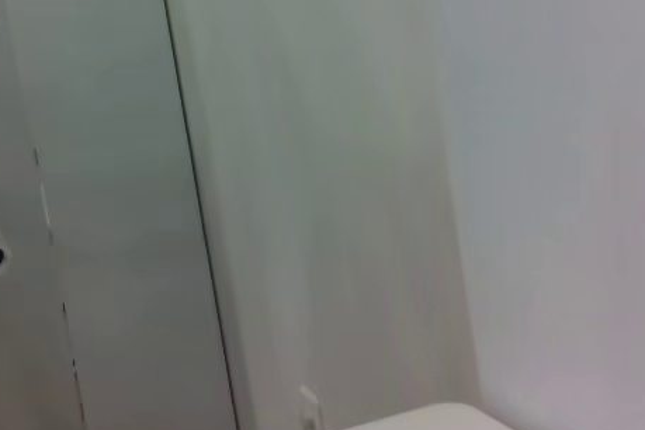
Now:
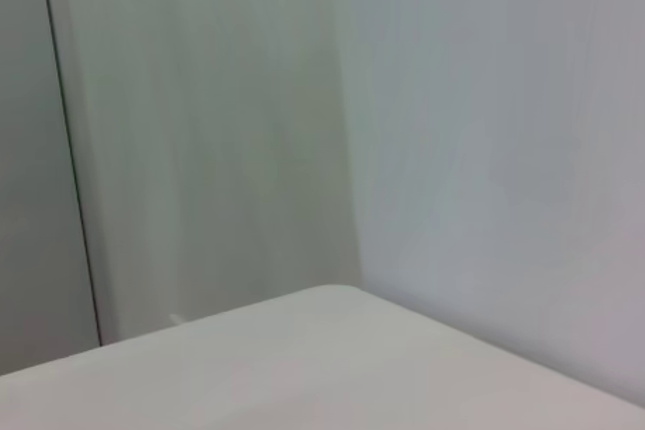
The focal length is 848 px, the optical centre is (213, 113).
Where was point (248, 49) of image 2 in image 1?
[368, 142]
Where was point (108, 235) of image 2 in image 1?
[238, 304]
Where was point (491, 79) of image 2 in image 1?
[594, 229]
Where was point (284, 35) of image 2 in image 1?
[403, 133]
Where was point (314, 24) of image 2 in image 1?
[431, 125]
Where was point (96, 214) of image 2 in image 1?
[226, 282]
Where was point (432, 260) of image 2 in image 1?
[546, 390]
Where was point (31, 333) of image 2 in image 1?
[167, 396]
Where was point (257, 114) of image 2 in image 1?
[379, 204]
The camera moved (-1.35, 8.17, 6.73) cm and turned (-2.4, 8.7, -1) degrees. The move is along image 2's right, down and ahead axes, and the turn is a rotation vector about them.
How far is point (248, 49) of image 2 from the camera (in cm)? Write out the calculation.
In image 1: (368, 142)
Lens distortion: small
Corrected for the turn = (368, 142) rotated by (2.4, -8.7, 1) degrees = (237, 108)
Disparity in y = 108 - 49 = 59 px
Pixels from centre = 108 - 113 = -5 px
Depth = (focal length * move down - pixels from centre * move ahead) / disparity = (848 * 8.17 - (-5) * 6.73) / 59 = (6928.16 - (-33.65)) / 59 = 6961.81 / 59 = 118.0 cm
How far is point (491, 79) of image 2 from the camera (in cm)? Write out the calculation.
In image 1: (594, 229)
Lens distortion: small
Corrected for the turn = (594, 229) rotated by (2.4, -8.7, 1) degrees = (445, 193)
Disparity in y = 193 - 79 = 114 px
Pixels from centre = 193 - 113 = 80 px
Depth = (focal length * move down - pixels from centre * move ahead) / disparity = (848 * 8.17 - 80 * 6.73) / 114 = (6928.16 - 538.4) / 114 = 6389.76 / 114 = 56.1 cm
